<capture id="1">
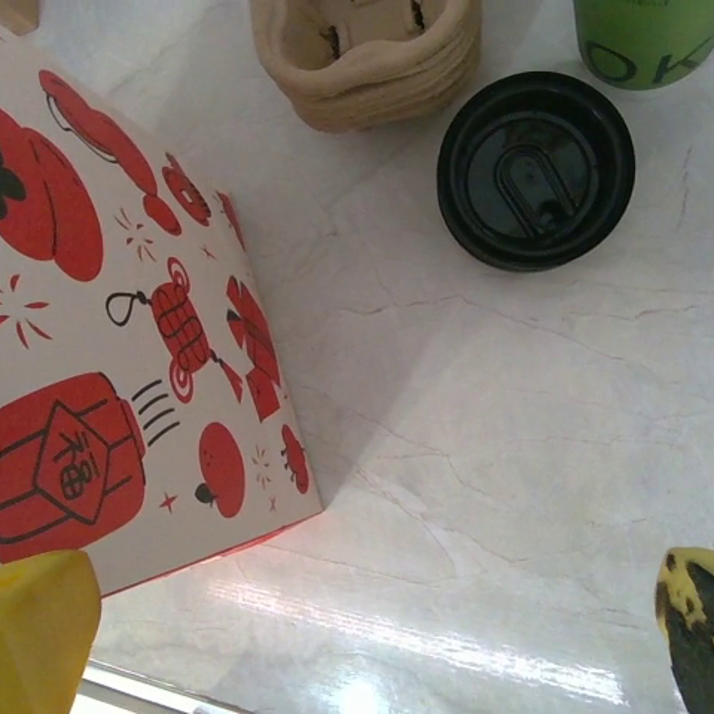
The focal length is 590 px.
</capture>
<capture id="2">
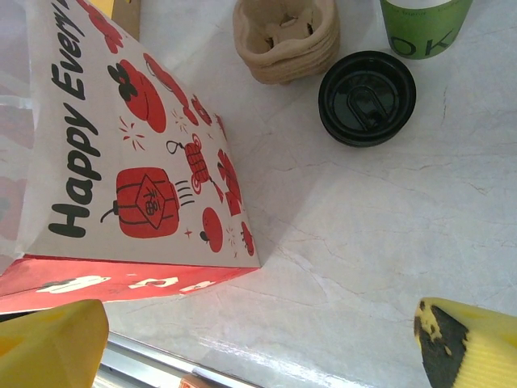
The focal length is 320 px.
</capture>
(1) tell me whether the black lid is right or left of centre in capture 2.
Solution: right
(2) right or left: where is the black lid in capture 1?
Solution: right
